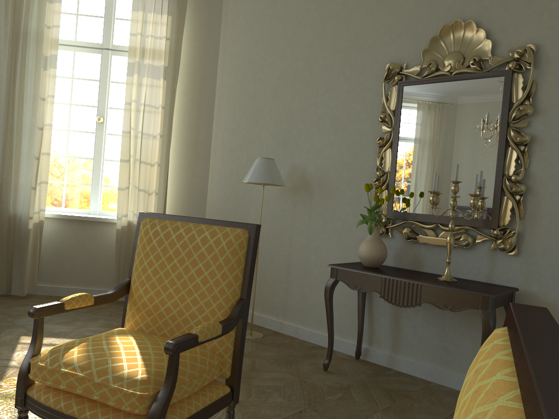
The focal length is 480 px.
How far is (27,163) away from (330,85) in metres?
3.07

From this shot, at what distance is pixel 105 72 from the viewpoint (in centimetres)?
534

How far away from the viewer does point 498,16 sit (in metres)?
3.27

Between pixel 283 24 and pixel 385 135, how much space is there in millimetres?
1589

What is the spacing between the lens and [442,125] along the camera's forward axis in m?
3.44

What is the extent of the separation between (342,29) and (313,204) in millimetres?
1513

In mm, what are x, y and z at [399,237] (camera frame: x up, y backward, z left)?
(-214, -3683, -916)

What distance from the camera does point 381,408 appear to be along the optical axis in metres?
2.92

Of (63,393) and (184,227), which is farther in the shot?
(184,227)

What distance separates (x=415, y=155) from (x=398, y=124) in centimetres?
29

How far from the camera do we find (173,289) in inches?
86.2

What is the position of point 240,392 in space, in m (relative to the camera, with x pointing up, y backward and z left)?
(-1.13, -2.98, 0.24)

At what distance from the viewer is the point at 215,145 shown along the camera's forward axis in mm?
5118

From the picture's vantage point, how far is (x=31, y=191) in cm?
478

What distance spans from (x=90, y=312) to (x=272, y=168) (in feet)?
7.23

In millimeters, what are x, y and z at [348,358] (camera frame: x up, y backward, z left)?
(-1177, -3829, -546)

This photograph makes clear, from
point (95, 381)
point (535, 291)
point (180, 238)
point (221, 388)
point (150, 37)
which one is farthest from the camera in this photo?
point (150, 37)

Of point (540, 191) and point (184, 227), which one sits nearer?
point (184, 227)

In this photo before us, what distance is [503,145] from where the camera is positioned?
3.16 metres

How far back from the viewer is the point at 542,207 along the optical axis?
305 centimetres

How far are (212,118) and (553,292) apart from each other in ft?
11.7

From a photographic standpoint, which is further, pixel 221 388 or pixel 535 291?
pixel 535 291

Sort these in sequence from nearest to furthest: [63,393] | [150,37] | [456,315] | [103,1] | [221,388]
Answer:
[63,393] → [221,388] → [456,315] → [150,37] → [103,1]
